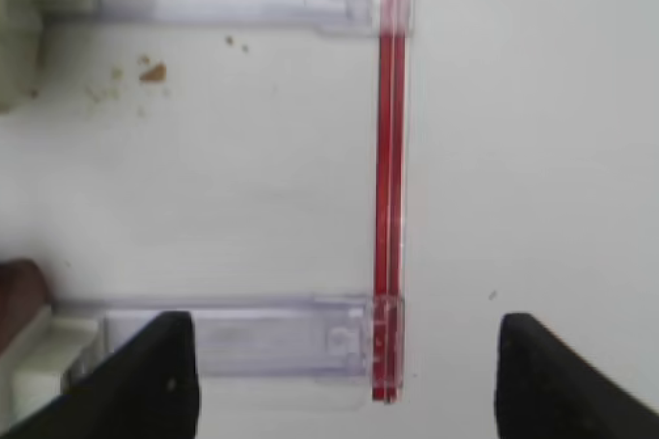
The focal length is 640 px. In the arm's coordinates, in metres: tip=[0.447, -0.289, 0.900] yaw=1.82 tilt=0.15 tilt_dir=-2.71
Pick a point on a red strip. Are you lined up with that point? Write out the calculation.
Red strip: at (389, 153)
Spot straight below the gripper: (353, 189)
Error right in the image ≈ 0.014 m
Error up in the image ≈ 0.014 m
Image right, in the arm's axes = (cos(yaw), sin(yaw)) = (cos(1.82), sin(1.82)) = (-0.247, 0.969)
Image up, in the arm's axes = (-sin(yaw), cos(yaw)) = (-0.969, -0.247)
Move = error right · image right + error up · image up = 0.014 · (-0.247, 0.969) + 0.014 · (-0.969, -0.247) = (-0.017, 0.010) m
New position = tip + move = (0.447, -0.289) + (-0.017, 0.010) = (0.430, -0.279) m
Length of the move = √((-0.017)² + 0.010²) = 0.01972 m
Lined up (within 0.02 m)? 0.01972 < 0.02, so yes
